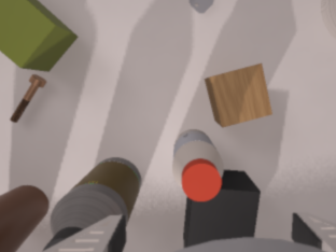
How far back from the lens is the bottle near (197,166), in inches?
6.8 in

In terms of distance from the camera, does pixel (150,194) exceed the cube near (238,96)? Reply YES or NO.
YES

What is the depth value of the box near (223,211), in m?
0.225 m

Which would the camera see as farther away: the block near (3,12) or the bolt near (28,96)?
the bolt

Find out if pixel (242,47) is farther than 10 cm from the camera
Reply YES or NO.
YES

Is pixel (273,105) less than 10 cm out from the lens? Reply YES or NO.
NO

